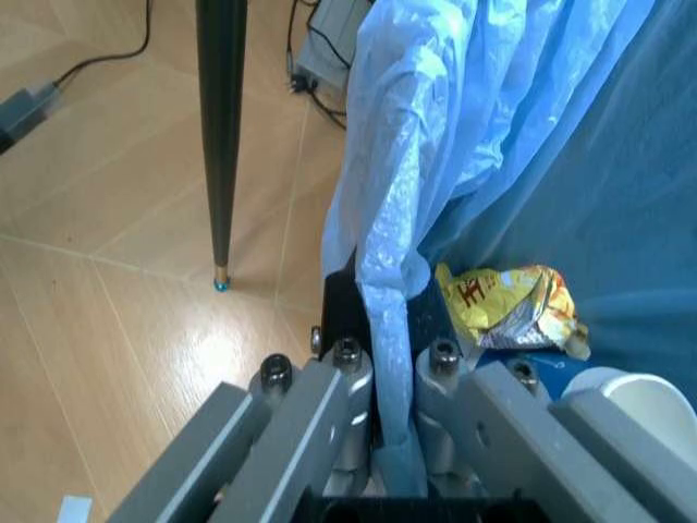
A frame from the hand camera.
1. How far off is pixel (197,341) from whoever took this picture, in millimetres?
750
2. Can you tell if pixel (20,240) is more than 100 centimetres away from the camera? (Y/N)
N
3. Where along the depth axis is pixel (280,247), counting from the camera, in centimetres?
83.9
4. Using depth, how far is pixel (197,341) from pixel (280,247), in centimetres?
23.8
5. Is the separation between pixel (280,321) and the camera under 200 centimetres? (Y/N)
Y
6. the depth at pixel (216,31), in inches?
12.9
